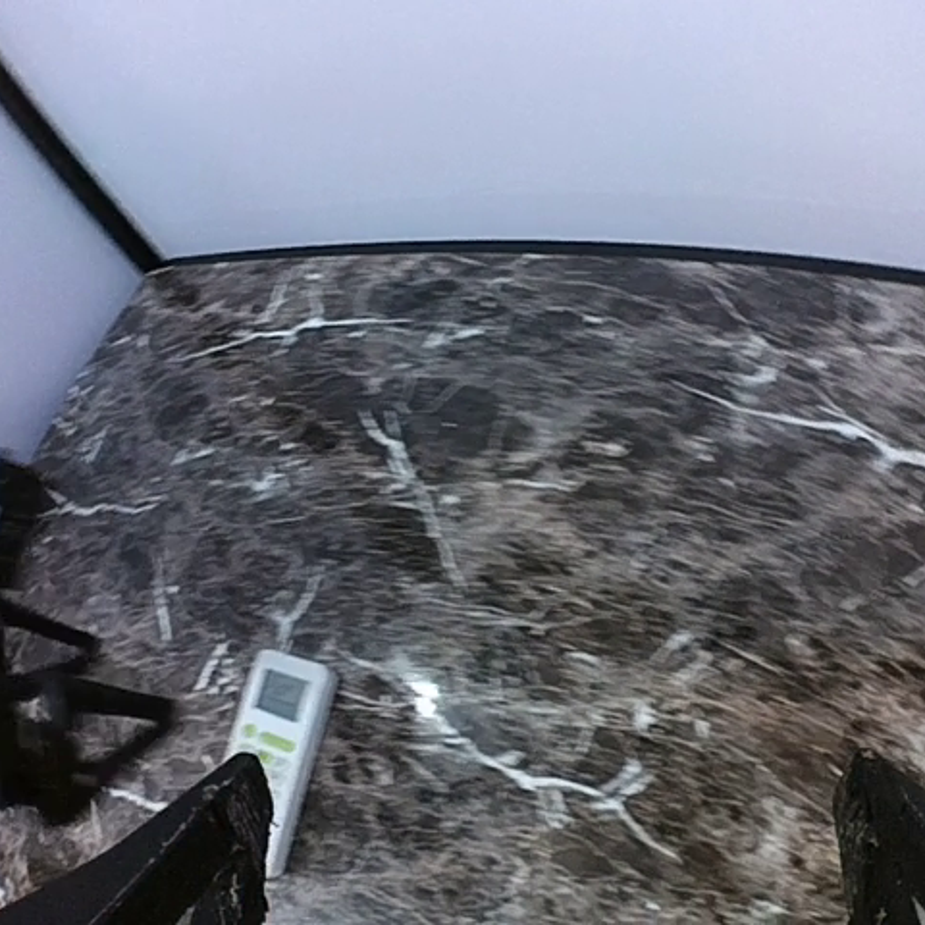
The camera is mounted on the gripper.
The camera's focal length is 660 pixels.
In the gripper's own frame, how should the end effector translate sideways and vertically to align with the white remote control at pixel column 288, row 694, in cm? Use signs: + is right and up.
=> -16.0, -19.5
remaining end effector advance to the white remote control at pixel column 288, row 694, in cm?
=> 20.4
